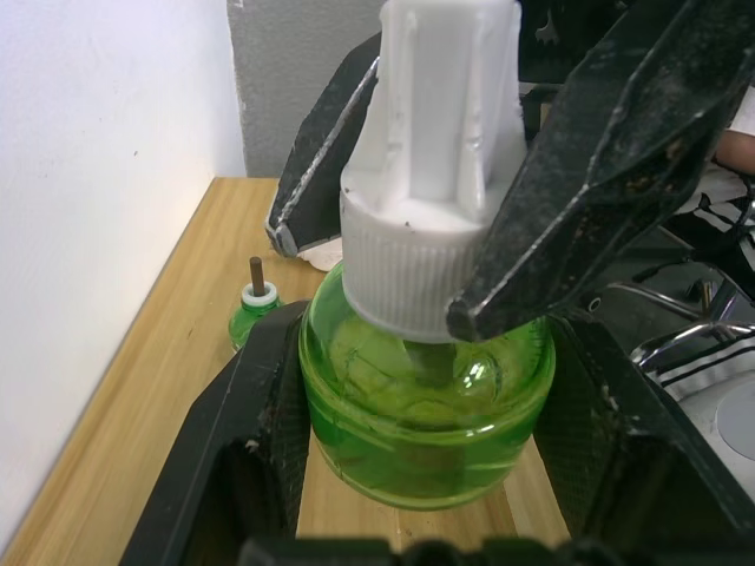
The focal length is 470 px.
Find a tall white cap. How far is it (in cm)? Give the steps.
Location: (431, 170)
Endpoints: (356, 144), (511, 182)
Size in the image = √((511 − 356)² + (182 − 144)²) = 160 px
Physical size ≈ 2.0 cm
Depth = focal length × physical size / size in the image = 470 × 2.0 / 160 = 5.9 cm
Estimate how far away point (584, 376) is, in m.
0.066
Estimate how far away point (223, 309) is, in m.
0.368
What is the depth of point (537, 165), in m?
0.061
